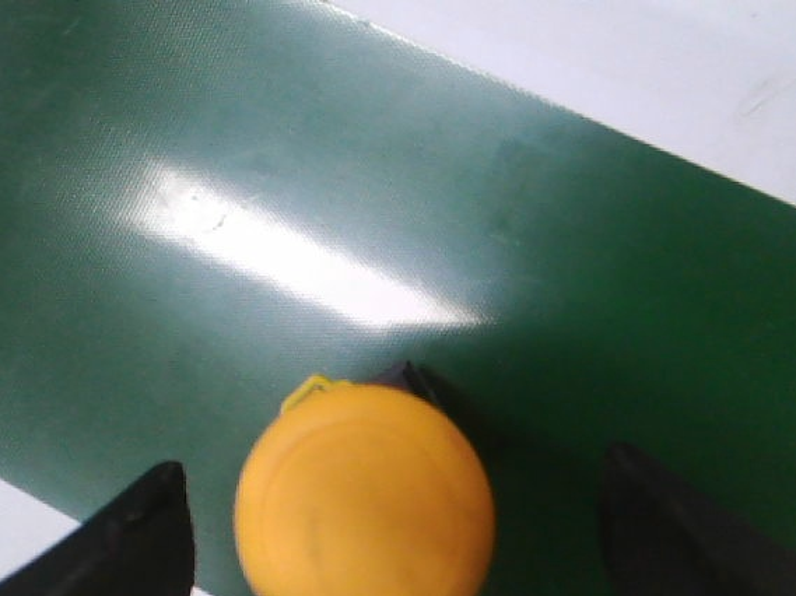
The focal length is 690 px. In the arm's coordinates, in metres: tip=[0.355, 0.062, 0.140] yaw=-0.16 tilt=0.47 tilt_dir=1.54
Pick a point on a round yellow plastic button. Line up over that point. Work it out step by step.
Round yellow plastic button: pixel (365, 521)
Going straight down, the gripper lands at: (405, 508)
Offset right in the image ≈ -0.004 m
Offset up in the image ≈ 0.001 m
Image right, in the arm's axes = (cos(yaw), sin(yaw)) = (cos(-0.16), sin(-0.16)) = (0.987, -0.159)
Image up, in the arm's axes = (-sin(yaw), cos(yaw)) = (0.159, 0.987)
Move = offset right × image right + offset up × image up = -0.004 × (0.987, -0.159) + 0.001 × (0.159, 0.987) = (-0.004, 0.002) m
Goal = tip + move = (0.355, 0.062) + (-0.004, 0.002) = (0.351, 0.064) m
Distance to move = √((-0.004)² + 0.002²) = 0.004 m
Lined up to begin with (within 0.02 m)? 0.004 < 0.02, so yes
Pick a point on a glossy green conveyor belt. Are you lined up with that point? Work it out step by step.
Glossy green conveyor belt: pixel (185, 182)
Going straight down, the gripper lands at: (405, 508)
Offset right in the image ≈ -0.059 m
Offset up in the image ≈ 0.075 m
Image right, in the arm's axes = (cos(yaw), sin(yaw)) = (cos(-0.16), sin(-0.16)) = (0.987, -0.159)
Image up, in the arm's axes = (-sin(yaw), cos(yaw)) = (0.159, 0.987)
Move = offset right × image right + offset up × image up = -0.059 × (0.987, -0.159) + 0.075 × (0.159, 0.987) = (-0.046, 0.083) m
Goal = tip + move = (0.355, 0.062) + (-0.046, 0.083) = (0.309, 0.145) m
Distance to move = √((-0.046)² + 0.083²) = 0.095 m
Lined up (within 0.02 m)? 0.095 ≥ 0.02, so no
